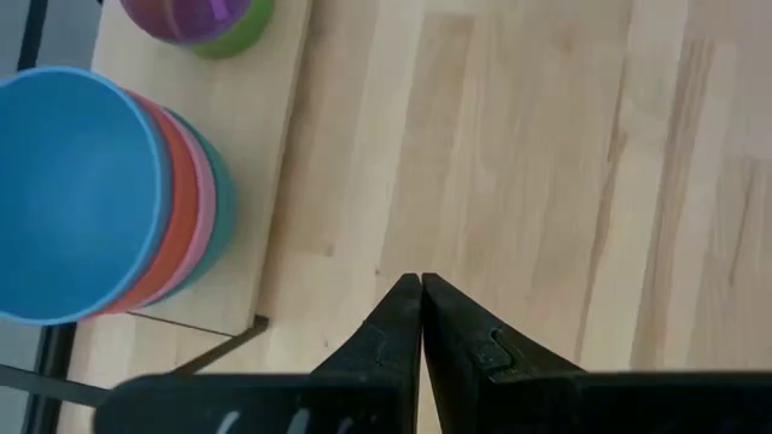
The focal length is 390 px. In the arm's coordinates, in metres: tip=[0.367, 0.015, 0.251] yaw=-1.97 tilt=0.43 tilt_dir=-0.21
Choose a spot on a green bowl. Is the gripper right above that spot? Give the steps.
Green bowl: at (237, 40)
Where the gripper would land: (426, 261)
Offset right in the image ≈ -0.157 m
Offset up in the image ≈ 0.189 m
Image right, in the arm's axes = (cos(yaw), sin(yaw)) = (cos(-1.97), sin(-1.97)) = (-0.389, -0.921)
Image up, in the arm's axes = (-sin(yaw), cos(yaw)) = (0.921, -0.389)
Move = offset right × image right + offset up × image up = -0.157 × (-0.389, -0.921) + 0.189 × (0.921, -0.389) = (0.235, 0.071) m
Target = tip + move = (0.367, 0.015) + (0.235, 0.071) = (0.602, 0.086) m
Distance to move = √(0.235² + 0.071²) = 0.245 m
Lined up (within 0.02 m)? 0.245 ≥ 0.02, so no
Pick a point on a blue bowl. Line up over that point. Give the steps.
Blue bowl: at (85, 158)
Where the gripper would land: (426, 261)
Offset right in the image ≈ -0.242 m
Offset up in the image ≈ 0.078 m
Image right, in the arm's axes = (cos(yaw), sin(yaw)) = (cos(-1.97), sin(-1.97)) = (-0.389, -0.921)
Image up, in the arm's axes = (-sin(yaw), cos(yaw)) = (0.921, -0.389)
Move = offset right × image right + offset up × image up = -0.242 × (-0.389, -0.921) + 0.078 × (0.921, -0.389) = (0.166, 0.193) m
Target = tip + move = (0.367, 0.015) + (0.166, 0.193) = (0.533, 0.208) m
Distance to move = √(0.166² + 0.193²) = 0.255 m
Lined up before moving (within 0.02 m)? 0.255 ≥ 0.02, so no
